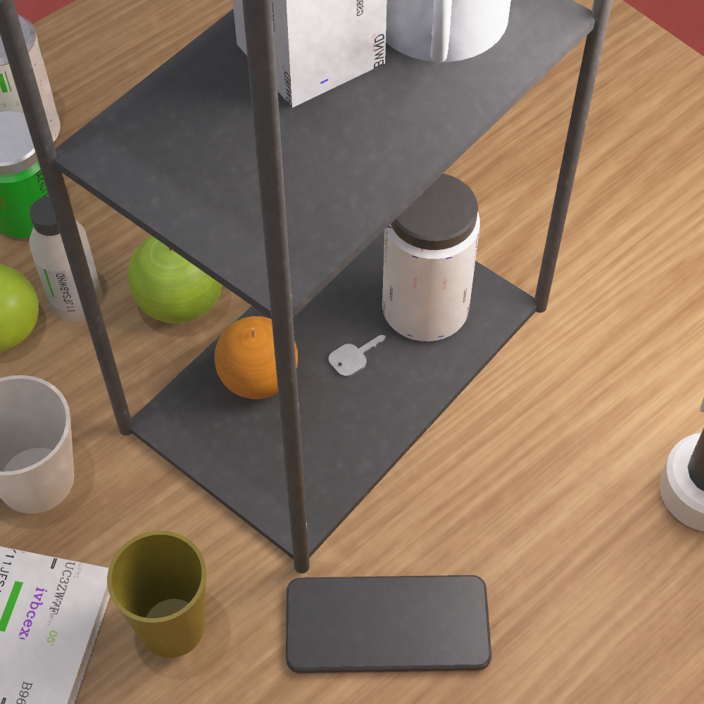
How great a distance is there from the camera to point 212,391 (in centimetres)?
105.5

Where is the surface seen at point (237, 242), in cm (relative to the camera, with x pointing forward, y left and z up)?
(73.6, 6.5, 6.2)

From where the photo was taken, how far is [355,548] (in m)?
0.987

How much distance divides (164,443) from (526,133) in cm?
45.9

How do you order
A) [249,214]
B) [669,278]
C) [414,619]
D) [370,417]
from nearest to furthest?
1. [249,214]
2. [414,619]
3. [370,417]
4. [669,278]

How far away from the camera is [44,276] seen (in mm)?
1055

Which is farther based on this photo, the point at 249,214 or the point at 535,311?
the point at 535,311

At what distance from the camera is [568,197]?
982 mm

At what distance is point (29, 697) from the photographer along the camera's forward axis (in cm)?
90.6

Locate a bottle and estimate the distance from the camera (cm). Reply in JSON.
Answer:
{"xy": [58, 263], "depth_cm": 103.5}

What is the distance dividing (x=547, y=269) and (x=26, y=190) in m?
0.440

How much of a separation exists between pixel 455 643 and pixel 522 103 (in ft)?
1.796

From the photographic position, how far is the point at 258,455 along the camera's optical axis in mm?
1022

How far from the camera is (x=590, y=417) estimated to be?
3.443ft

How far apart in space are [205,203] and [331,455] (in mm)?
325

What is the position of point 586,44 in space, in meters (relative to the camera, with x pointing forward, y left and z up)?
(0.856, -0.154, 0.202)

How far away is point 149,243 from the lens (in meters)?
1.062

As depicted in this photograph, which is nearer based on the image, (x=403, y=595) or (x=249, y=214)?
(x=249, y=214)

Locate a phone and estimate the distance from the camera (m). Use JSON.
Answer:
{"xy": [387, 624], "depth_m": 0.945}
